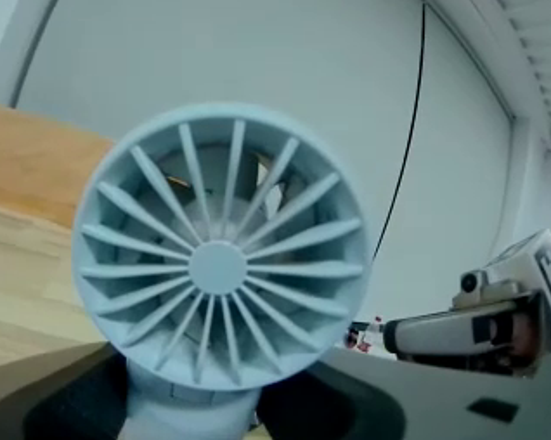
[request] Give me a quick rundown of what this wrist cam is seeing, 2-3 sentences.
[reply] A round, pale blue-grey object with radial spokes around a central hub fills much of the view, with dark shapes at the bottom edge. Behind it are a plain pale wall with a thin dark line running down it and a light wood surface on the left. Some white and dark equipment sits at the right edge.
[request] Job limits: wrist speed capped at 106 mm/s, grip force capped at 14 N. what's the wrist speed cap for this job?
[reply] The wrist speed is capped at 106 mm/s.
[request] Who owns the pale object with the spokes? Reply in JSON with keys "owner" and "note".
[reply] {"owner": null, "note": "can't tell from the photo"}
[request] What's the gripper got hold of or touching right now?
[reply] A pale, round-headed fan-like object
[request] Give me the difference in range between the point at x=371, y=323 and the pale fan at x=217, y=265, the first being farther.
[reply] 136.9 centimeters
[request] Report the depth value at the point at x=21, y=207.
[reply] 45.1 centimeters
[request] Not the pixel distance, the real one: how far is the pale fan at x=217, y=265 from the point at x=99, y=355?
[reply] 4.8 centimeters
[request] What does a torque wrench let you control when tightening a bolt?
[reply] The tightening torque applied
